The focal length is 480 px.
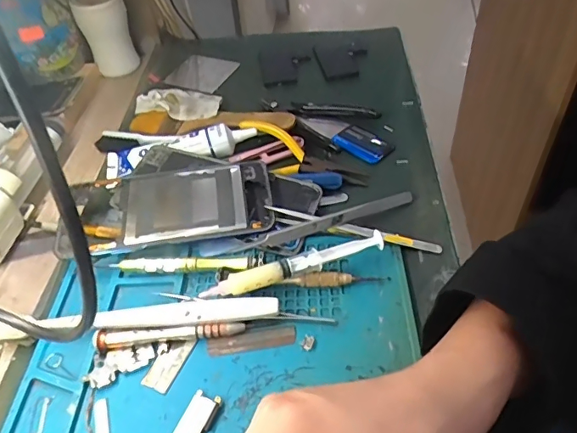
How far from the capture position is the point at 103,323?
12.59 inches

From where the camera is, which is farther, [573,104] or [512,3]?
[573,104]

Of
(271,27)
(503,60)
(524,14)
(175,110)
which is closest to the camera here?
(175,110)

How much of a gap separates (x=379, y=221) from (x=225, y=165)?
140mm

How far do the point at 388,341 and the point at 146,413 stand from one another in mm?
153

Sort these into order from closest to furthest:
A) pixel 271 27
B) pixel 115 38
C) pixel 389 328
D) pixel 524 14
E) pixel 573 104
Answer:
pixel 389 328, pixel 115 38, pixel 524 14, pixel 573 104, pixel 271 27

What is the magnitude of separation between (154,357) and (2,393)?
0.310ft

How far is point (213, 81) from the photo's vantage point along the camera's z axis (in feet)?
1.738

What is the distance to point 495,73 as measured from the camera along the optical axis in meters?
0.921

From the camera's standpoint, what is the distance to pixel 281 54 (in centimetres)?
55.9

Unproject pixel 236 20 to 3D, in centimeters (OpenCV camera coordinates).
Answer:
(-12.7, -47.9, 118.4)

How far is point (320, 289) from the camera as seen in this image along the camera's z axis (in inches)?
13.17

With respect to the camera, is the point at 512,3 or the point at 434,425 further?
the point at 512,3

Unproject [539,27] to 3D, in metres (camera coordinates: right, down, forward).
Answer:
(0.391, -0.294, 0.727)

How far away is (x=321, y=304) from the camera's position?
1.080 ft

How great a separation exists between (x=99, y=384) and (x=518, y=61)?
858 mm

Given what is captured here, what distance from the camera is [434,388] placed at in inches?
8.07

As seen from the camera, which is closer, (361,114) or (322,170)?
(322,170)

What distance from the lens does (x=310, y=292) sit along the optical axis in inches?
13.15

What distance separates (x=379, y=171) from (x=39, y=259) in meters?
0.284

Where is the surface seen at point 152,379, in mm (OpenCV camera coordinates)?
(-84, 101, 302)

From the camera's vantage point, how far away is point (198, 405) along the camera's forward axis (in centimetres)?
28.4

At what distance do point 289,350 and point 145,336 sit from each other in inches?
3.67
